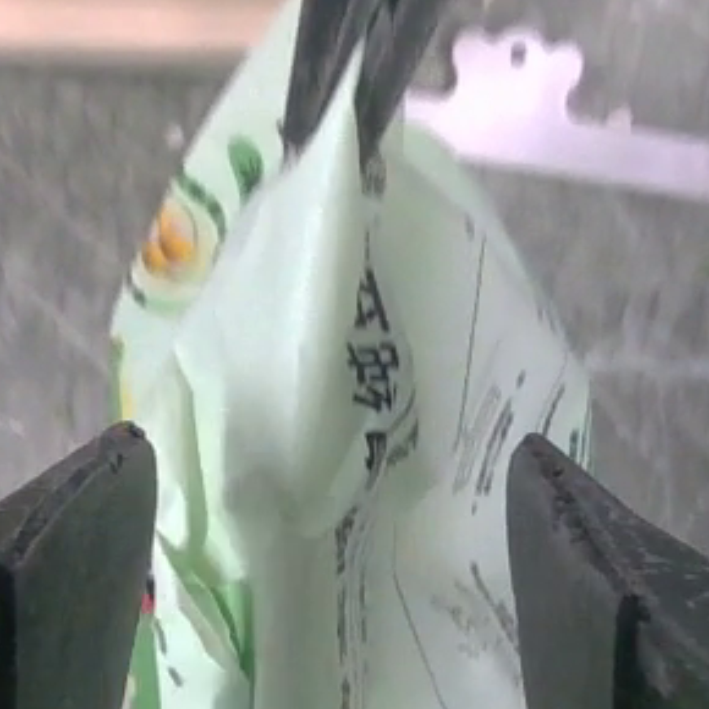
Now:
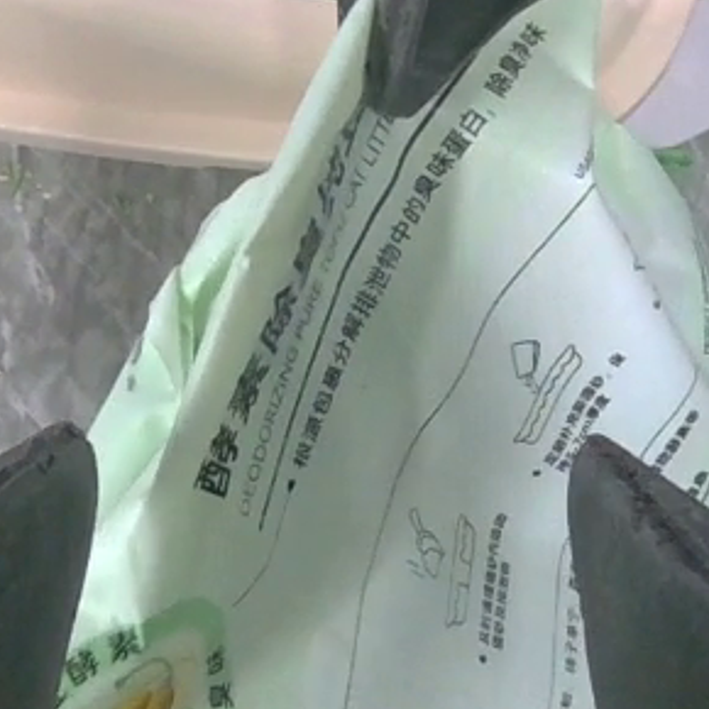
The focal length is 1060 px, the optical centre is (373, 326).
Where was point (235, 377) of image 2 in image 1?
moved
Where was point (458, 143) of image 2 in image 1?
moved
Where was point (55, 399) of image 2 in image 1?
out of view
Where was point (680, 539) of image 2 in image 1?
on the gripper
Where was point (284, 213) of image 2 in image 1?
moved
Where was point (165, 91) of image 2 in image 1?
out of view
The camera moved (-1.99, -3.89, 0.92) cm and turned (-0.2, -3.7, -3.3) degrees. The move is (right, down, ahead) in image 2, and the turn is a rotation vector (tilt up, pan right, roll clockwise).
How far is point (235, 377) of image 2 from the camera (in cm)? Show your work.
Same point in image 1: it moved, so can't triangulate
Estimated depth ≈ 17.3 cm
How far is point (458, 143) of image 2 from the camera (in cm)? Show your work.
Same point in image 1: it moved, so can't triangulate
Estimated depth ≈ 20.8 cm
